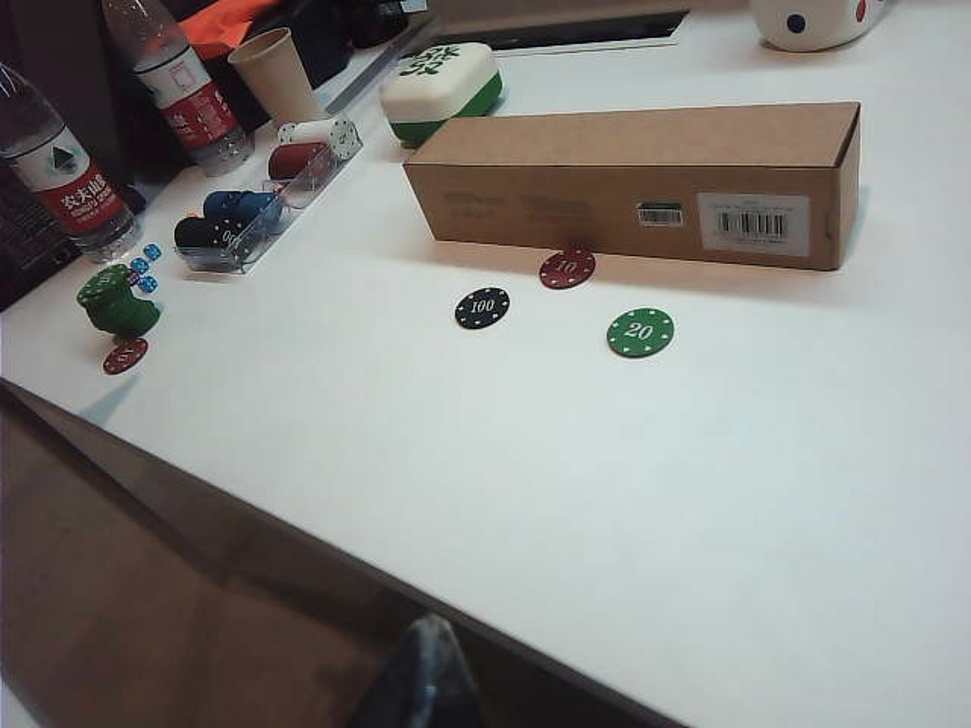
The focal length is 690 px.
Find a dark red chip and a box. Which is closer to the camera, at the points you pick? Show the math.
Dark red chip: at (571, 266), depth ≈ 46.3 cm
Box: at (722, 182), depth ≈ 38.1 cm
Comparison: 38.1 < 46.3
Closer to the camera: box
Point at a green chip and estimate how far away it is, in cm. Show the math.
Position in the image: (639, 332)
Opposite edges: (607, 332), (672, 332)
Size in pixels = 672 - 607 = 65 px
Physical size ≈ 3.7 cm
Depth = focal length × physical size / size in pixels = 690 × 3.7 / 65 = 39.3 cm
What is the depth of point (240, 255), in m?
0.605
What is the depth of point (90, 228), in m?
0.687
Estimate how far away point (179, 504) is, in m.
1.406
